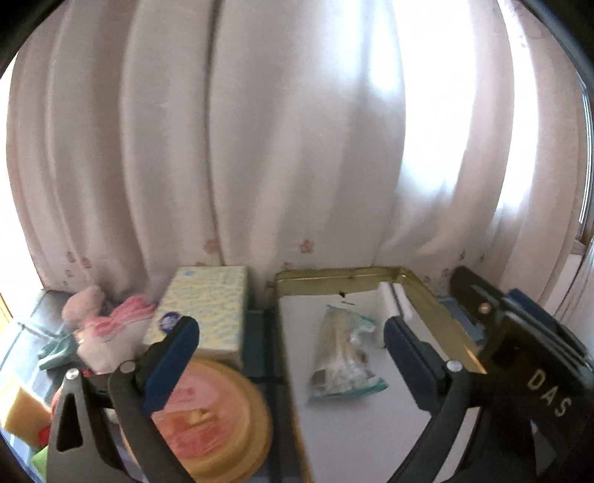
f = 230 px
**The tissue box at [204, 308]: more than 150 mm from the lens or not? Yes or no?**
Yes.

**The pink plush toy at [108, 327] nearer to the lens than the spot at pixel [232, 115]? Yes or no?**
Yes.

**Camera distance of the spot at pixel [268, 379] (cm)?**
The spot at pixel [268, 379] sits about 20.1 cm away.

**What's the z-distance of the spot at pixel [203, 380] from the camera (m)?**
The depth is 0.142 m.

